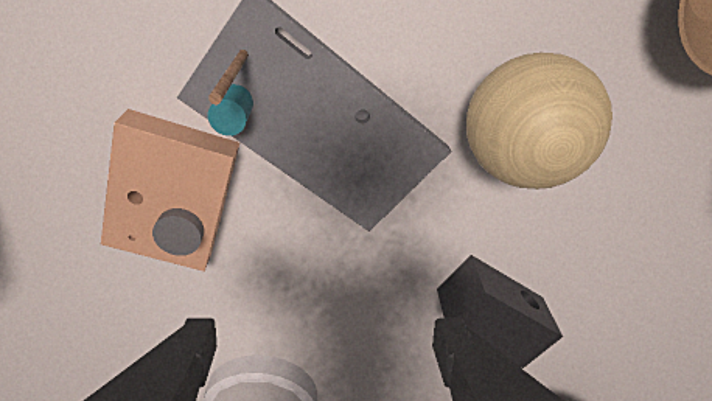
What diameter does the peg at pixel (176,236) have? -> 1.1 in
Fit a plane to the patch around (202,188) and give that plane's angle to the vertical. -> 90°
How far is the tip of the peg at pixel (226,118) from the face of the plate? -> 1.0 in
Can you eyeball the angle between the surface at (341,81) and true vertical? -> 90°
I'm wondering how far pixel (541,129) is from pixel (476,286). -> 4.9 in
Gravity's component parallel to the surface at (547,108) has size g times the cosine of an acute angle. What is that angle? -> 55°
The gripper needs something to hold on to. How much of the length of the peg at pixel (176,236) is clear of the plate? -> 0.3 in
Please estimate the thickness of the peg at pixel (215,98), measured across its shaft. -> 0.2 in
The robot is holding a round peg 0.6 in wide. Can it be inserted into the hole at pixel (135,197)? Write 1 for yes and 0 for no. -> 0
